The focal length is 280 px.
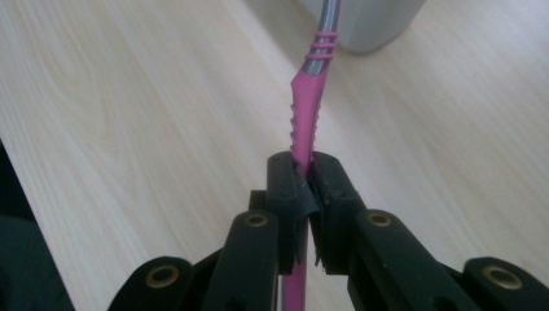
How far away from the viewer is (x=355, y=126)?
0.667 ft

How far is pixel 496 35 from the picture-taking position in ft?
0.72

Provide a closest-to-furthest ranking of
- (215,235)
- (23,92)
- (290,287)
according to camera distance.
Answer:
(290,287) < (215,235) < (23,92)

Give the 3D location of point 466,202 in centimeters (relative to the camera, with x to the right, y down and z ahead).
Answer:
(13.2, 3.3, 19.1)

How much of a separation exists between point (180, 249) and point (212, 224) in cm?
2.6

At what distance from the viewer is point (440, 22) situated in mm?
223

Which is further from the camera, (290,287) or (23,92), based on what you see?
(23,92)

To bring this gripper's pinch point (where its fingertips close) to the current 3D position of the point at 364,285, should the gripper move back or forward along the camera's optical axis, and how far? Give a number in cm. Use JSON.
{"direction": "back", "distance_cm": 4.7}

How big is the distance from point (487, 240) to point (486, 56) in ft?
0.45

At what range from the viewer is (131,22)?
0.732 feet

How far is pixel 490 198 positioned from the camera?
191mm

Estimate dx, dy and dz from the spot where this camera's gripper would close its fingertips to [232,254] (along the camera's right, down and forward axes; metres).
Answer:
(-0.017, 0.014, -0.055)

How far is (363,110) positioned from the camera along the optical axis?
0.675ft

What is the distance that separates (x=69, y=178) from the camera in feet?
0.64

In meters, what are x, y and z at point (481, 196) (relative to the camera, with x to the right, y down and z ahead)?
(0.142, 0.028, 0.192)

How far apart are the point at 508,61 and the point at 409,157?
11.3cm

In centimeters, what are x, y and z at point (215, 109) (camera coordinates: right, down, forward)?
(-4.3, -3.3, 20.6)

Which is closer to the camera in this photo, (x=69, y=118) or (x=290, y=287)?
(x=290, y=287)

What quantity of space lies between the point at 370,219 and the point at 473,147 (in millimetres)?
178

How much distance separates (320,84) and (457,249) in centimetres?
16.7

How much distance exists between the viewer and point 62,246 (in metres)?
0.18

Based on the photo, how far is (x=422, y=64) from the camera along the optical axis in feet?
0.70

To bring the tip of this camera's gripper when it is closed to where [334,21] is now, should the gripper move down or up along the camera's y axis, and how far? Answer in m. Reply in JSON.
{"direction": "up", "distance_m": 0.047}

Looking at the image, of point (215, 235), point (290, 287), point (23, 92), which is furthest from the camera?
point (23, 92)

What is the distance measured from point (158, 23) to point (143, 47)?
0.02 metres

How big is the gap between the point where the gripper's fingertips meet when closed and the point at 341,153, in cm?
9.5
